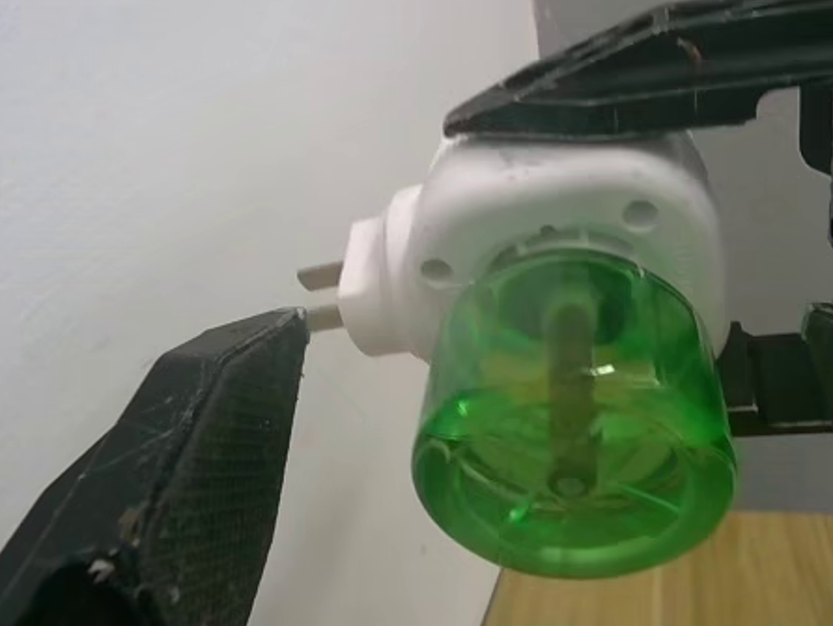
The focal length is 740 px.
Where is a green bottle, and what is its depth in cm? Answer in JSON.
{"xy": [576, 456], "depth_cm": 9.3}
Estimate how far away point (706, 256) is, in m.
0.11
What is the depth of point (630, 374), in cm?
9.1
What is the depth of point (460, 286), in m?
0.11
